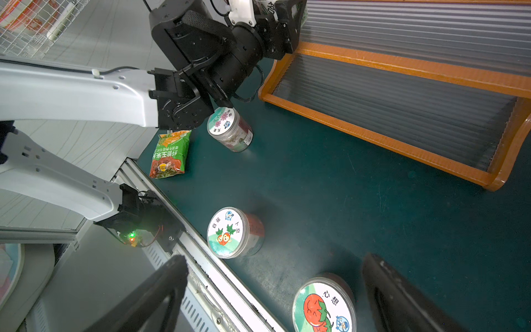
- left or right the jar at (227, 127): left
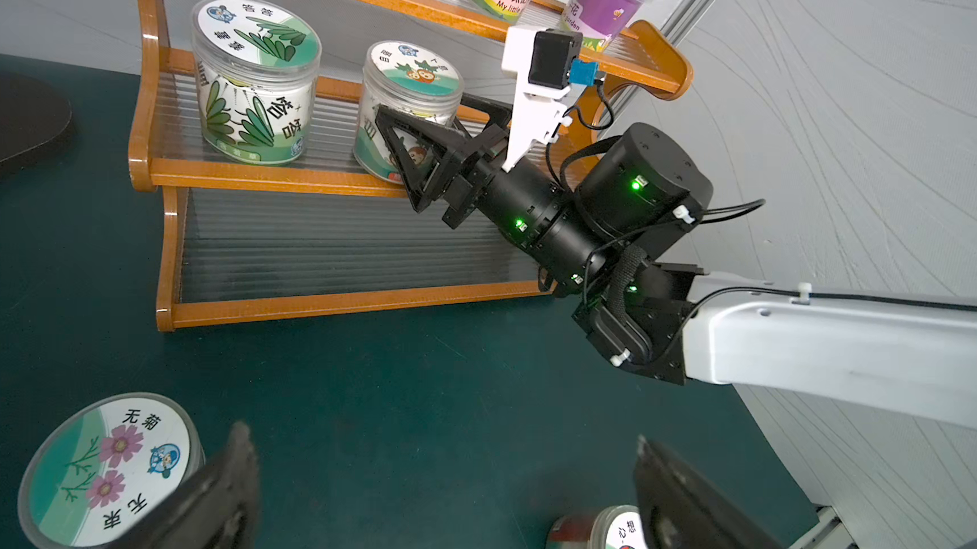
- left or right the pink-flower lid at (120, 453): left
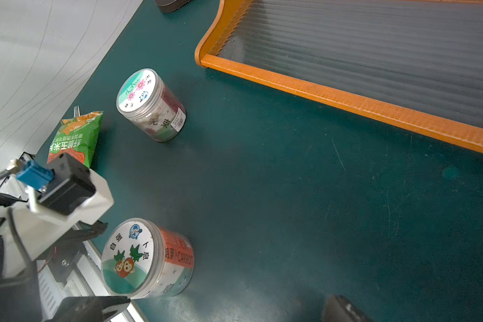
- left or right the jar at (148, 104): left
